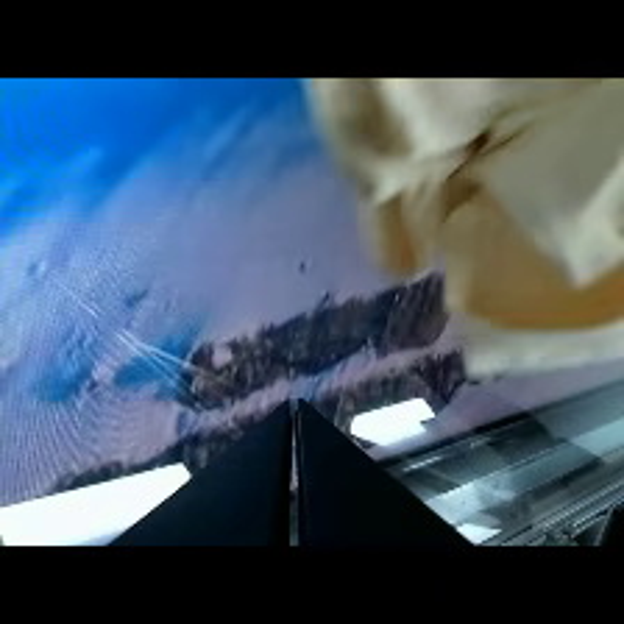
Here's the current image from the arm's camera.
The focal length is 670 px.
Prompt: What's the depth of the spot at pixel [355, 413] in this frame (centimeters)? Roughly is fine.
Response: That's 38cm.

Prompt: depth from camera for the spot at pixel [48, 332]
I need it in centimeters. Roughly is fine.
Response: About 25cm.

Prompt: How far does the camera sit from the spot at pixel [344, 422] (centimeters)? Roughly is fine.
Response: 38cm from the camera.

